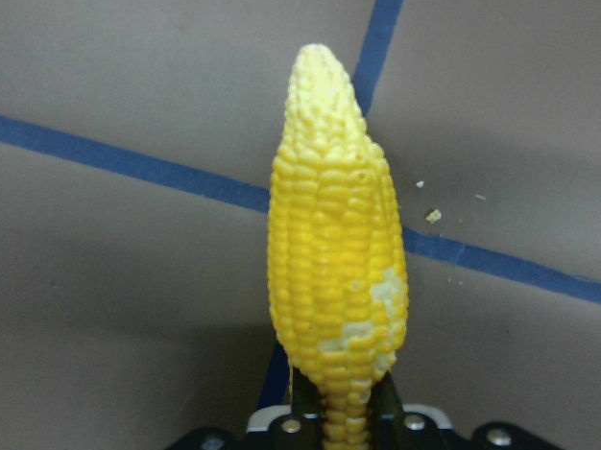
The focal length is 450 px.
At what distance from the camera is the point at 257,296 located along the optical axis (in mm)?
186

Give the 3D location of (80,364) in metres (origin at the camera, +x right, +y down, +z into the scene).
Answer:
(-0.094, 0.059, 0.189)

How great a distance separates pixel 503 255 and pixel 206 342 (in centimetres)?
13.0

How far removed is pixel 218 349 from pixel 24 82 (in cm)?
12.8

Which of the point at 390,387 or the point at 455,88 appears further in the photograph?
the point at 455,88

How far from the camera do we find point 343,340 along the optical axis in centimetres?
12.7

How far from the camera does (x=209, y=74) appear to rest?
0.552 ft

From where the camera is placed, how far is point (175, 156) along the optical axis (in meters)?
0.174

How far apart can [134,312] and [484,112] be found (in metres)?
0.162

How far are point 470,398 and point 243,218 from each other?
12.9 cm

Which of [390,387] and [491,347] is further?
[491,347]

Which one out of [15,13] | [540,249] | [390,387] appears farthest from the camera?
[540,249]

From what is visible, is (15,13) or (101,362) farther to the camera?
(101,362)

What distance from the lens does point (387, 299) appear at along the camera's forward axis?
0.429ft

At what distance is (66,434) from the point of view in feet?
0.640

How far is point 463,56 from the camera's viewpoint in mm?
169

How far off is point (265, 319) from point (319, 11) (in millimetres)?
123

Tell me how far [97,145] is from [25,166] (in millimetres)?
29

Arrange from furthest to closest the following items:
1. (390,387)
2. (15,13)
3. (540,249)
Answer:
(540,249), (15,13), (390,387)

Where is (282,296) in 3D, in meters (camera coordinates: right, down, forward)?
(-0.005, 0.021, 0.132)

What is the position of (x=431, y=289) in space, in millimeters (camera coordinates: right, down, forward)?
(55, 27, 187)

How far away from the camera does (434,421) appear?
11.2 cm

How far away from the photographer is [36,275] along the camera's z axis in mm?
181
